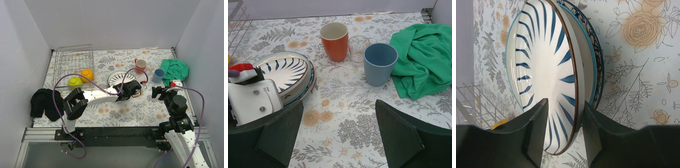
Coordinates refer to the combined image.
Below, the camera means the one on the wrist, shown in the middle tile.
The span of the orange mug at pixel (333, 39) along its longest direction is 0.118 meters.
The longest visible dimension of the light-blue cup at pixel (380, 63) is 0.114 meters.
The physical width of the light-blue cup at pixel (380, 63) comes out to 0.070 meters.
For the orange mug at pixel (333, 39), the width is 0.074 meters.
